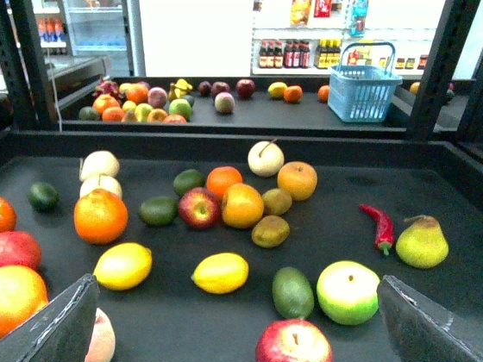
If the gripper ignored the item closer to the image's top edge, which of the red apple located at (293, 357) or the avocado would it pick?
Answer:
the red apple
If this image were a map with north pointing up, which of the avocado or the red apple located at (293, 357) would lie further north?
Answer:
the avocado
